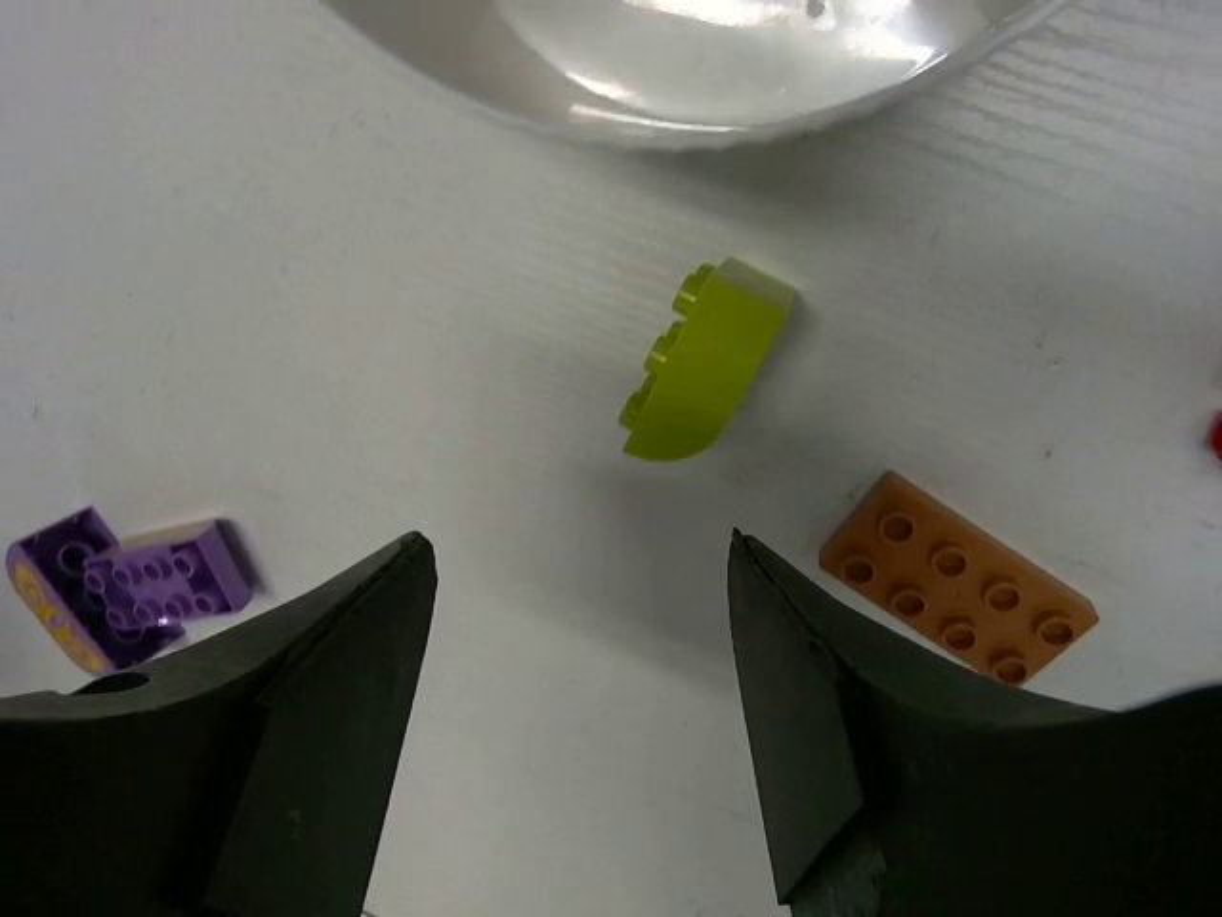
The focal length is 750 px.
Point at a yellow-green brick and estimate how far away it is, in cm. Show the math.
Position in the image: (703, 360)
Endpoints: (655, 343), (750, 388)
Size in pixels = √((750 − 655)² + (388 − 343)²) = 105 px
Physical size ≈ 2.5 cm
Depth = focal length × physical size ÷ size in pixels = 750 × 2.5 ÷ 105 = 17.9 cm
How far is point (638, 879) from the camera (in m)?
0.287
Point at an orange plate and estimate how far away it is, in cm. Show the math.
Position in the image: (959, 577)
Endpoints: (849, 515), (1060, 653)
Size in pixels = √((1060 − 849)² + (653 − 515)²) = 252 px
Physical size ≈ 6.4 cm
Depth = focal length × physical size ÷ size in pixels = 750 × 6.4 ÷ 252 = 19.0 cm
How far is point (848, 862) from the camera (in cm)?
7.9
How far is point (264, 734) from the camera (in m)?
0.078
